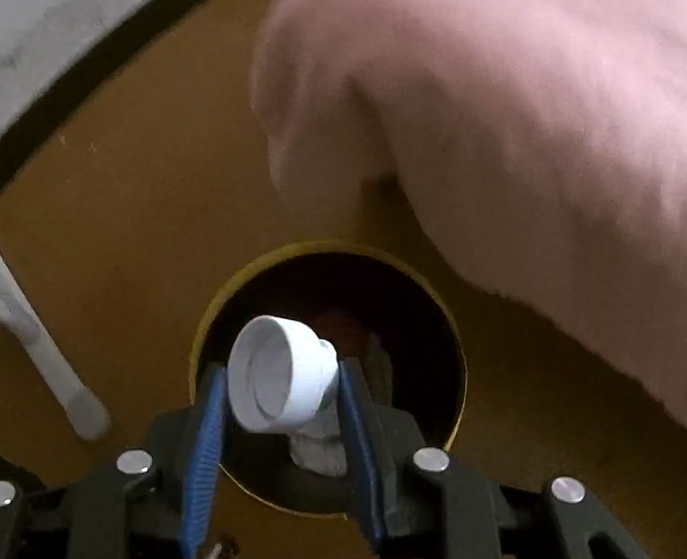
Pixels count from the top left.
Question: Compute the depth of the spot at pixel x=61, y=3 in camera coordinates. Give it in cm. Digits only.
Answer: 61.7

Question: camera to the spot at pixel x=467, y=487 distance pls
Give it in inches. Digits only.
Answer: 2.9

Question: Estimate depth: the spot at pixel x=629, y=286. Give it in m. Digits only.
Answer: 0.283

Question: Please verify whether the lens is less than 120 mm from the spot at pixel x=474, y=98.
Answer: no

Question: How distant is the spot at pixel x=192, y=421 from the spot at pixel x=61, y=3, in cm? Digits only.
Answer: 90.3

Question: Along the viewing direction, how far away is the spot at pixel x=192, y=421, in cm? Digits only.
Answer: 8.9

